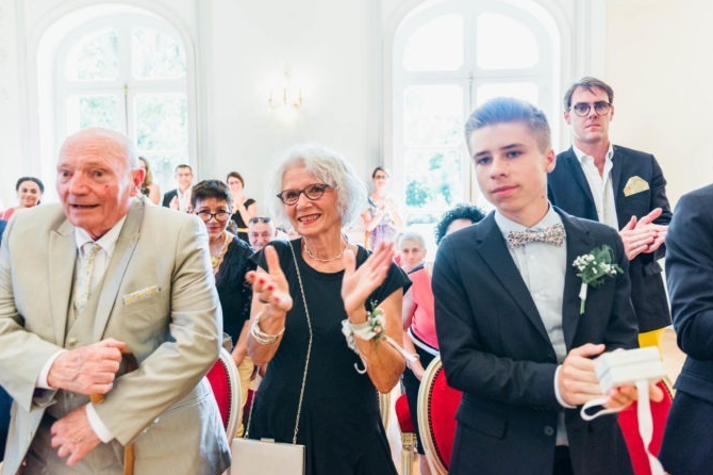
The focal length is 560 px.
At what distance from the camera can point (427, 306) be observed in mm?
3015

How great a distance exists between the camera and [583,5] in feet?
22.1

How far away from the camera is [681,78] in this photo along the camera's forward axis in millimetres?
6675

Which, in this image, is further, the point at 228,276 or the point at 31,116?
the point at 31,116

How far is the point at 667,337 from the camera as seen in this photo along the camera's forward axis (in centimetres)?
675

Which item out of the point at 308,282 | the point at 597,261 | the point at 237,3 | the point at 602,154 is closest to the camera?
the point at 597,261

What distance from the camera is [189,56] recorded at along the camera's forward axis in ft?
23.9

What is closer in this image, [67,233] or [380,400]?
[67,233]

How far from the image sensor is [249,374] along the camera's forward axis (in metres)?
2.81

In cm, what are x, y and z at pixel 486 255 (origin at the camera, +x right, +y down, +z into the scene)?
(34, 5, 147)

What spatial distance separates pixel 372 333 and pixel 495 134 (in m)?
0.64

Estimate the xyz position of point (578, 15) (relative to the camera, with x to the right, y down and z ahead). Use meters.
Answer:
(2.68, -2.69, 6.79)

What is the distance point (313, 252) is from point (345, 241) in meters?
0.14

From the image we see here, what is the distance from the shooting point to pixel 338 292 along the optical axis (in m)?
1.81

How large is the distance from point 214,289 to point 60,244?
0.44 m

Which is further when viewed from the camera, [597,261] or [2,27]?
[2,27]

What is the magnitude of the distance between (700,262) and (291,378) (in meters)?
1.20

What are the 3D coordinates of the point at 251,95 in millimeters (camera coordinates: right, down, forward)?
(-1371, -1856, 7240)

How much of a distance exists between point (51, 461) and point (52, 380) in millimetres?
291

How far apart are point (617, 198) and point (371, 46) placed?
17.1 feet

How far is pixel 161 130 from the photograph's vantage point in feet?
26.9

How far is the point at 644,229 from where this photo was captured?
199 cm

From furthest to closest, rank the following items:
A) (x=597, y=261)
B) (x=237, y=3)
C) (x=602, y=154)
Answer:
(x=237, y=3) → (x=602, y=154) → (x=597, y=261)
